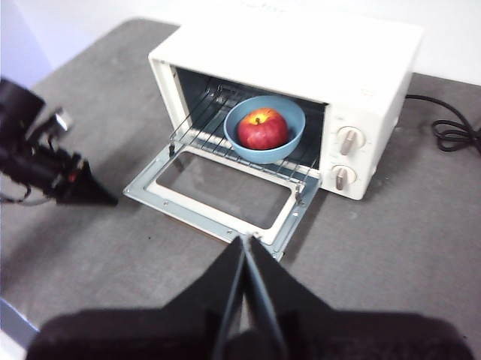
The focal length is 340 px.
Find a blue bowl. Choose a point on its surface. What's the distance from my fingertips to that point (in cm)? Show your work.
Where the fingertips would meet: at (246, 244), depth: about 13.4 cm
Blue bowl: at (264, 156), depth: about 48.6 cm
Ahead = object depth - fingertip depth = 48.6 - 13.4 = 35.2 cm
Right of the fingertips: about 2.6 cm
Down from the fingertips: about -5.8 cm
Distance = sqrt(ahead^2 + right^2 + down^2) = sqrt(35.2^2 + 2.6^2 + (-5.8)^2) = 35.8 cm
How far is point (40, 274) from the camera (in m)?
0.531
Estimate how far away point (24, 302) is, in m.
0.503
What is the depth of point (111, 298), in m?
0.496
